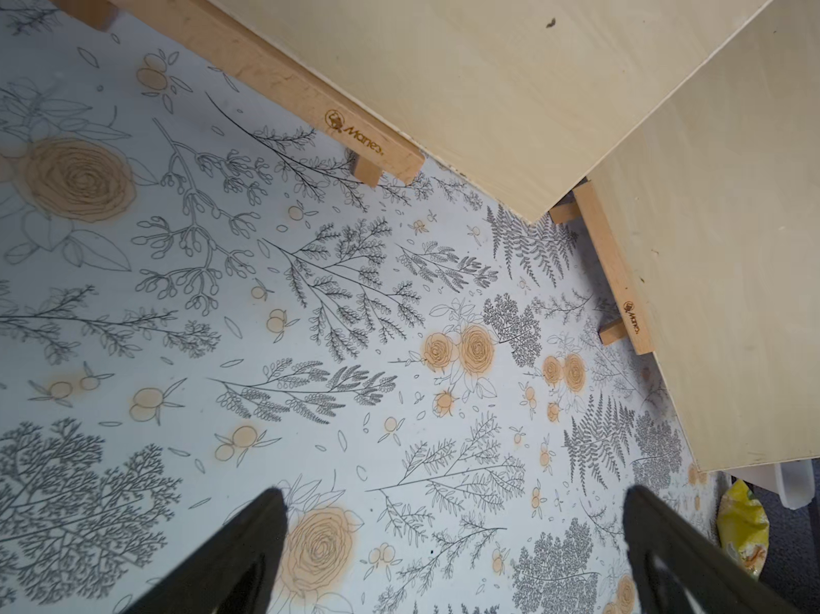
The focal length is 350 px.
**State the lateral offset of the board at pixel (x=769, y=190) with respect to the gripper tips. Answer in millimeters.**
289 mm to the right

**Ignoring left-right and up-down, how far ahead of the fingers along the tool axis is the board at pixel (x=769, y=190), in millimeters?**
261 mm

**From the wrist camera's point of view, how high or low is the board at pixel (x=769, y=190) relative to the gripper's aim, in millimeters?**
33 mm up

